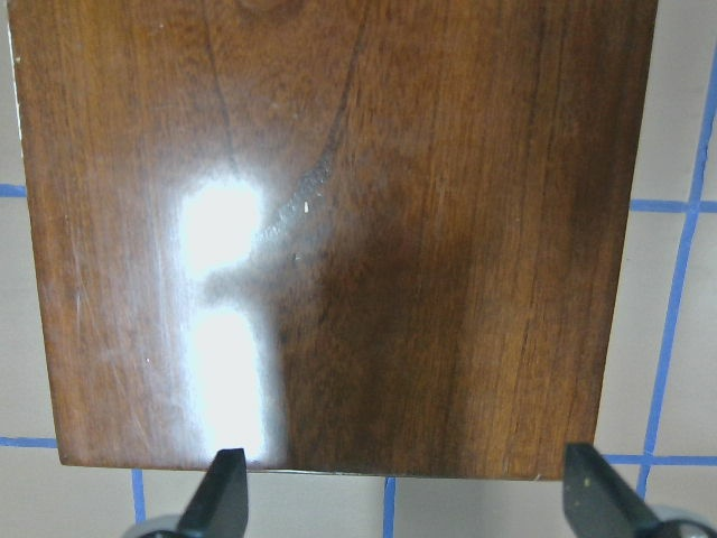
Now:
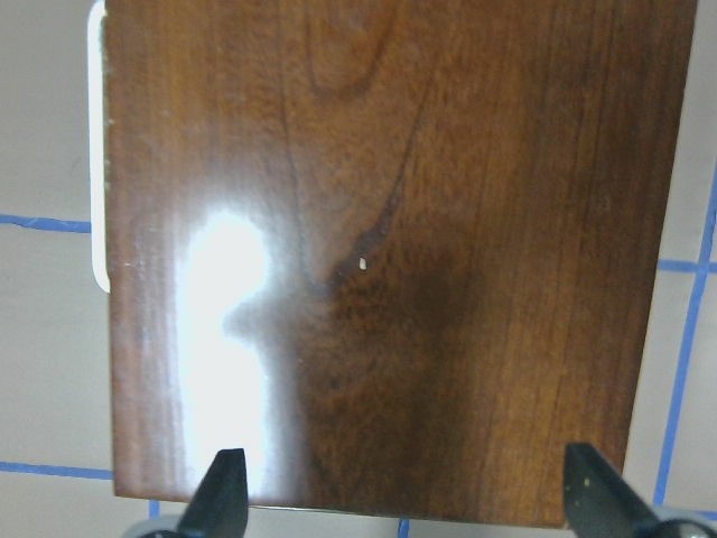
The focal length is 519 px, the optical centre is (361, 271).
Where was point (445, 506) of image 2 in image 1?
[410, 461]
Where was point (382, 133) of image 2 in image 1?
[319, 58]
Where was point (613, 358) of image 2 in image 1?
[584, 299]
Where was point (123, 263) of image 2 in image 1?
[46, 218]
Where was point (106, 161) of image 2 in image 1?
[19, 105]
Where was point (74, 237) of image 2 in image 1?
hidden
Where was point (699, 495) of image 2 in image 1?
[690, 442]
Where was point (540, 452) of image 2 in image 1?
[508, 402]
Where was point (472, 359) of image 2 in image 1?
[431, 306]
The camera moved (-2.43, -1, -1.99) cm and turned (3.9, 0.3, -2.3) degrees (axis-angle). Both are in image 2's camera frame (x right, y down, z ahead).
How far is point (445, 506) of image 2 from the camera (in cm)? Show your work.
Match in image 1: (410, 461)
Lens distortion: small
Without the rotation = (410, 461) rotated by (-3.9, -0.3, 2.3) degrees = (400, 504)
Disparity in x = 400 - 445 = -45 px
Pixels from centre = 400 - 361 = 39 px
Depth = (focal length * move right - pixels from centre * move ahead) / disparity = (519 * (-2.43) - 39 * (-1.99)) / (-45) = (-1261.17 - (-77.61)) / (-45) = -1183.56 / (-45) = 26.3 cm
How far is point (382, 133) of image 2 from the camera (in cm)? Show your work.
Match in image 1: (319, 58)
Lens distortion: small
Without the rotation = (319, 58) rotated by (-3.9, -0.3, 2.3) degrees = (325, 97)
Disparity in x = 325 - 382 = -57 px
Pixels from centre = 325 - 361 = -36 px
Depth = (focal length * move right - pixels from centre * move ahead) / disparity = (519 * (-2.43) - (-36) * (-1.99)) / (-57) = (-1261.17 - 71.64) / (-57) = -1332.81 / (-57) = 23.4 cm
